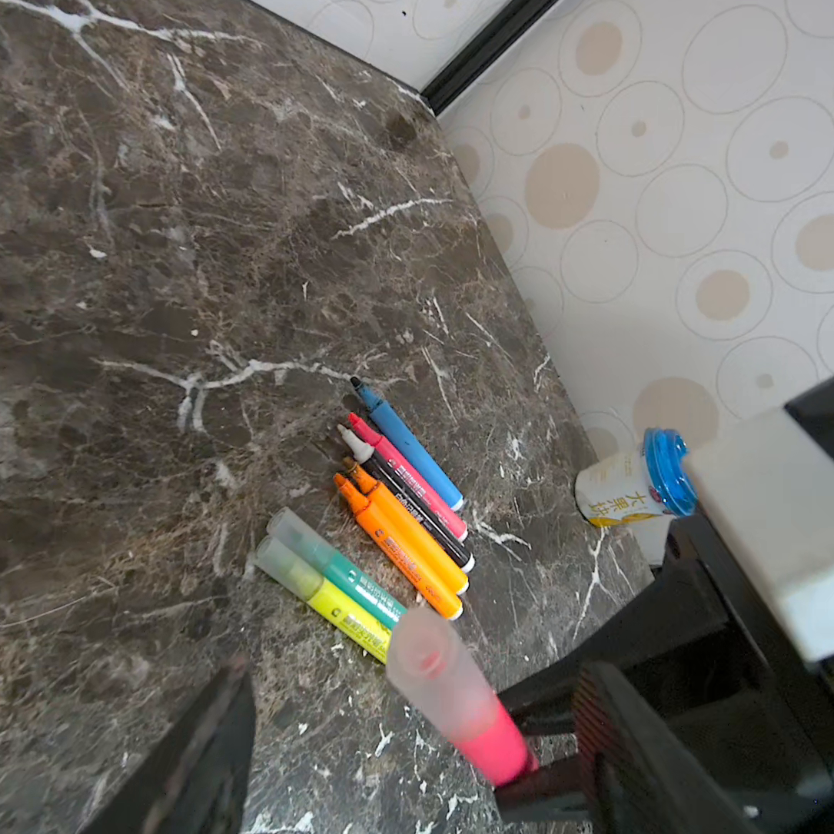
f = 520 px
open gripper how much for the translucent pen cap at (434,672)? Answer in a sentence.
Width-wise, the translucent pen cap at (434,672) comes in at 16 mm.
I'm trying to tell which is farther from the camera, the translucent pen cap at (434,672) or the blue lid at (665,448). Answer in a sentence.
In this photo, of the translucent pen cap at (434,672) and the blue lid at (665,448), the more distant one is the blue lid.
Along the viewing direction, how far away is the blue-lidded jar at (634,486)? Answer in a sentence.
The blue-lidded jar at (634,486) sits 535 mm from the camera.
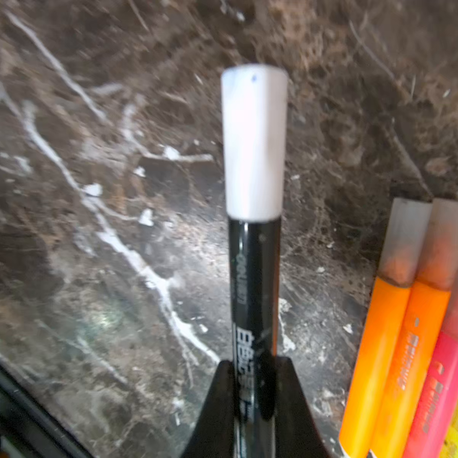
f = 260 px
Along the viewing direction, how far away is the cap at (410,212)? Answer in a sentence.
The cap at (410,212) sits 111 mm from the camera.
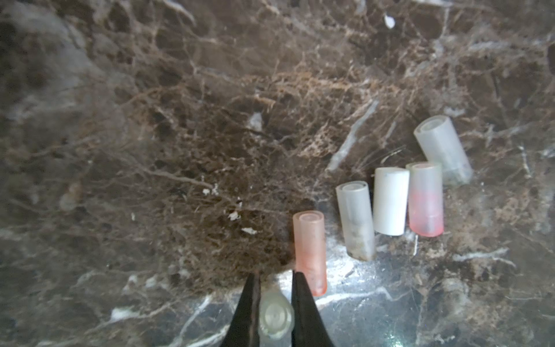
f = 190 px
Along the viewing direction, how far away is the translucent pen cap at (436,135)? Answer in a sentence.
The translucent pen cap at (436,135) sits 98 mm from the camera.
